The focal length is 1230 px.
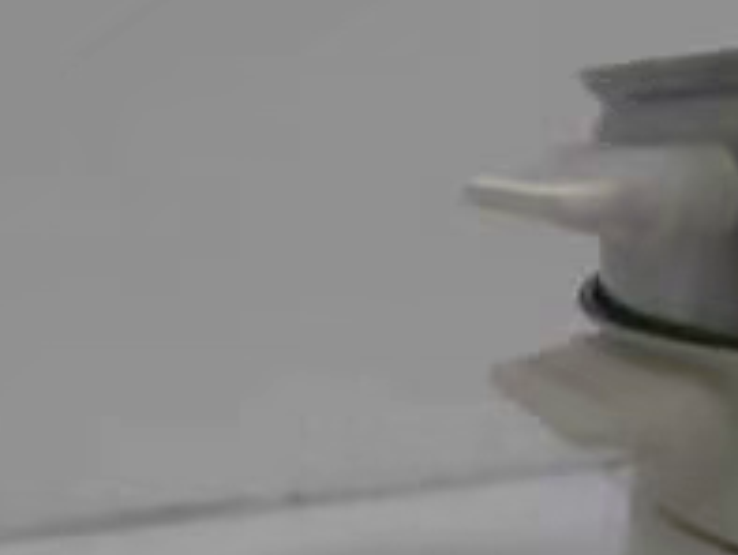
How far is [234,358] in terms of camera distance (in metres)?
0.686

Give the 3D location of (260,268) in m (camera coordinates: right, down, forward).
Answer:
(-0.062, -0.005, 0.684)

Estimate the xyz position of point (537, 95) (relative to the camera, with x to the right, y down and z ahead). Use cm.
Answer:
(8.3, -9.5, 70.7)

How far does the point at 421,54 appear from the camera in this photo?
0.691 m

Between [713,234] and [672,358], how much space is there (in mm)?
37

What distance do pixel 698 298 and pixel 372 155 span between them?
0.358 m

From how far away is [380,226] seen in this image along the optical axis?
2.285 feet

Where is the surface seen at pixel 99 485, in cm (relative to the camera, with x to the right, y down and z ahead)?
(-15.2, 11.6, 67.7)

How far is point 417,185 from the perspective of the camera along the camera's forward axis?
0.699 metres

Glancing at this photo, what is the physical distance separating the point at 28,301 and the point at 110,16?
0.157m

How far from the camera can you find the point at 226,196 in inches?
26.61

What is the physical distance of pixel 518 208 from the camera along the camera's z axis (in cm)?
35.9

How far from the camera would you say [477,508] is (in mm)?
679

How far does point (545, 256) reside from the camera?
0.720 m

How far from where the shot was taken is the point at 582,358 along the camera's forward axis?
38.3 centimetres
